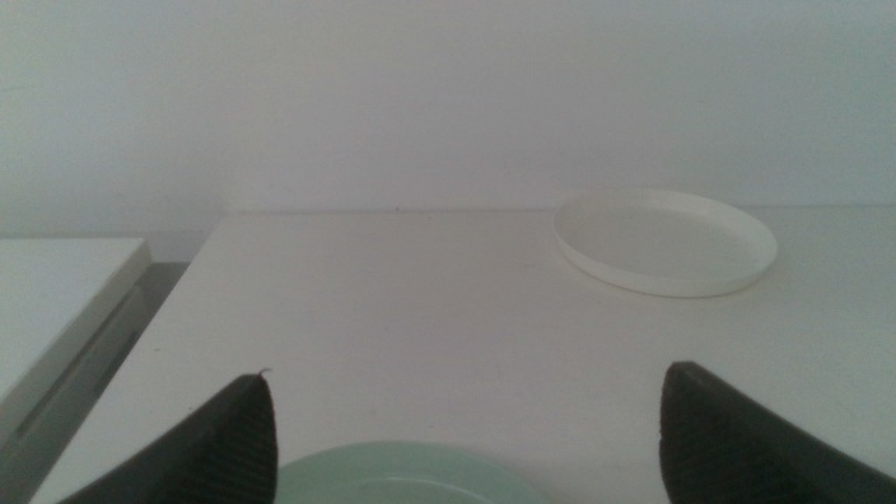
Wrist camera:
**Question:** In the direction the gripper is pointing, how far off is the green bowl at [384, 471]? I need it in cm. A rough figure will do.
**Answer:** 17 centimeters

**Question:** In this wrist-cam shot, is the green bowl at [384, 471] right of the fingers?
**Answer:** no

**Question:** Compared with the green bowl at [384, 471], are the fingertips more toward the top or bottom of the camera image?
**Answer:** top

